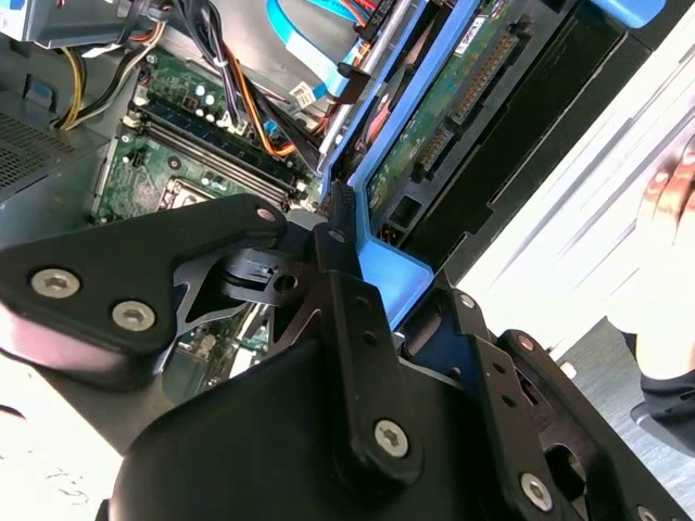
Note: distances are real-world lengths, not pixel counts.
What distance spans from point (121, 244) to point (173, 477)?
44 millimetres

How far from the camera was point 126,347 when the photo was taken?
6.2 cm

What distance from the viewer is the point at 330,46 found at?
34.4cm

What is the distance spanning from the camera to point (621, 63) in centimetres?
18.8

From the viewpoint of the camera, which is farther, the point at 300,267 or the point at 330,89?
the point at 330,89

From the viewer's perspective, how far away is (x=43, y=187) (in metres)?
0.302

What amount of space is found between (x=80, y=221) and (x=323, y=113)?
0.263 meters

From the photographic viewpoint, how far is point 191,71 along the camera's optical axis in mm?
341

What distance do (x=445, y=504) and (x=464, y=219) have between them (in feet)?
0.276

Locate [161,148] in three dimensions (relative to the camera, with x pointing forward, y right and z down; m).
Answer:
(0.371, -0.160, -0.095)

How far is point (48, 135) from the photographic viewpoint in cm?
33.7

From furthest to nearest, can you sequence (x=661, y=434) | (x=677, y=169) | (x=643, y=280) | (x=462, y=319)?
(x=661, y=434)
(x=643, y=280)
(x=677, y=169)
(x=462, y=319)

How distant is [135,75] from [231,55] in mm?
110

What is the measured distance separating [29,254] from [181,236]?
0.027 m

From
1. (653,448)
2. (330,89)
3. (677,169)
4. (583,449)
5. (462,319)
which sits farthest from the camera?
(653,448)

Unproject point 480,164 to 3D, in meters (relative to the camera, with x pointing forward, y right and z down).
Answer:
(0.123, 0.038, -0.027)

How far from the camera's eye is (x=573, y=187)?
15.69 inches

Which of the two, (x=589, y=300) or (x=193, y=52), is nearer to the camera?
(x=193, y=52)

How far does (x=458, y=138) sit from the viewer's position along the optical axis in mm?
120

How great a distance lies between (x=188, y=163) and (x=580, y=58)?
336mm

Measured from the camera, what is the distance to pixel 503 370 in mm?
93

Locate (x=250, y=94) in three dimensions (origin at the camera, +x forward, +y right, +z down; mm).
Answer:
(297, -66, -113)

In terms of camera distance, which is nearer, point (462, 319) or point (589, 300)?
point (462, 319)
